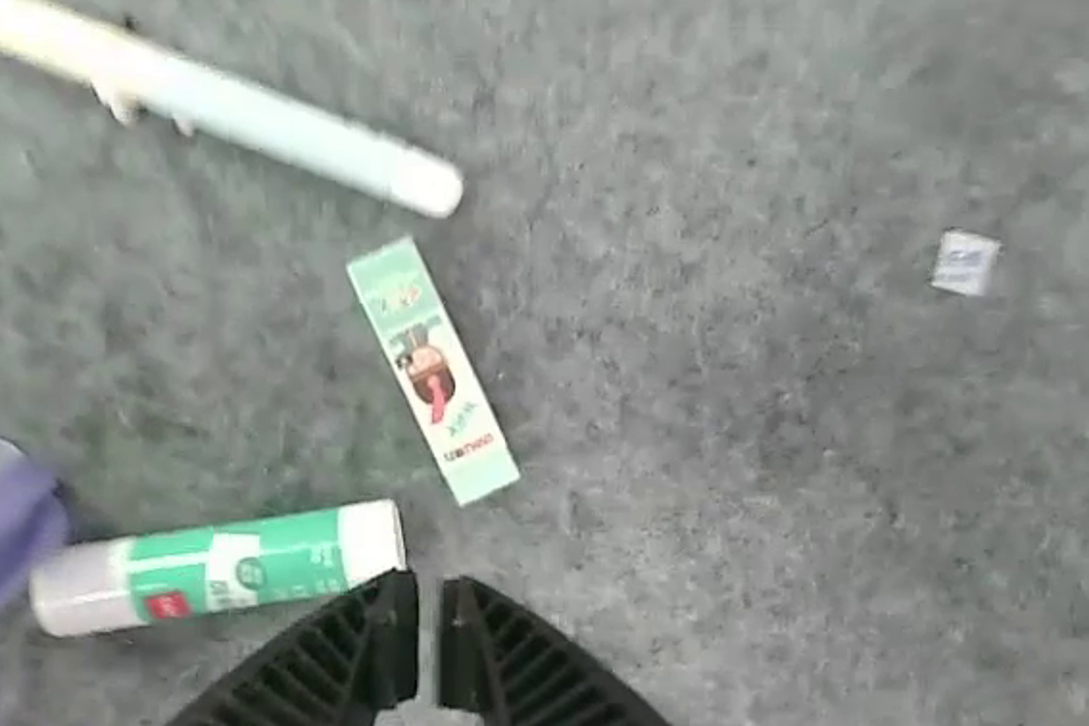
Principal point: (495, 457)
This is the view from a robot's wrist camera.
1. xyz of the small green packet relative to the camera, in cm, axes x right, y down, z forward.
(-1.3, -2.0, 19.7)
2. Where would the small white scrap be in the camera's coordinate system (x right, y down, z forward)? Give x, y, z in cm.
(11.5, -4.8, 21.4)
